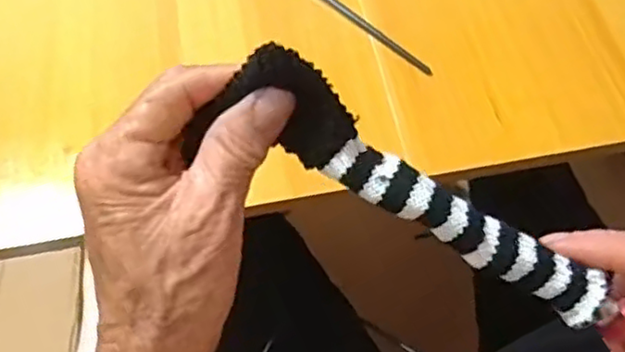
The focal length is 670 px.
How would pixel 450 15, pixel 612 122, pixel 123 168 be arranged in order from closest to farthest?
pixel 123 168, pixel 612 122, pixel 450 15

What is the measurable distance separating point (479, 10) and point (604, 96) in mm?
104

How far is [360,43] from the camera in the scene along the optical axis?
18.09 inches

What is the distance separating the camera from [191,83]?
0.792 ft

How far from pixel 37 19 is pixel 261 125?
0.319 m

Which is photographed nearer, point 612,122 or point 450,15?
point 612,122

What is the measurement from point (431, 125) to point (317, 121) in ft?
0.640

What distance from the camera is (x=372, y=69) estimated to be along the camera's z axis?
1.473ft

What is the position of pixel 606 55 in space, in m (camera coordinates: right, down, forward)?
(0.197, -0.081, 0.448)

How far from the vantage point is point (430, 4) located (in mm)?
478

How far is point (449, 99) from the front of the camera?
1.425 feet

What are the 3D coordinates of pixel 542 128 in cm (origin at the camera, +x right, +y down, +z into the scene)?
(14.4, -3.0, 42.2)

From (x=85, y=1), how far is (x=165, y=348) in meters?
0.344

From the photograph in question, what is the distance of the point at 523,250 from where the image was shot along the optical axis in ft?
0.849

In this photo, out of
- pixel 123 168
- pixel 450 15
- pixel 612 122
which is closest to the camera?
pixel 123 168

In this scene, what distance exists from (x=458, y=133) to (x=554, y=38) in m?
0.106

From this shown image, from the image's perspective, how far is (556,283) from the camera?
258 millimetres

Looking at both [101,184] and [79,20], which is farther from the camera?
[79,20]

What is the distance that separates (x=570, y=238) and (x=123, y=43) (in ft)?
1.102

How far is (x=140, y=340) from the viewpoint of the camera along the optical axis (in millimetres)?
236

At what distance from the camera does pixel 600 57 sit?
447 millimetres

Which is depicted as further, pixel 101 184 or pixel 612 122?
pixel 612 122

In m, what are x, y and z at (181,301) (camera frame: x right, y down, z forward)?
(-0.046, 0.043, 0.236)
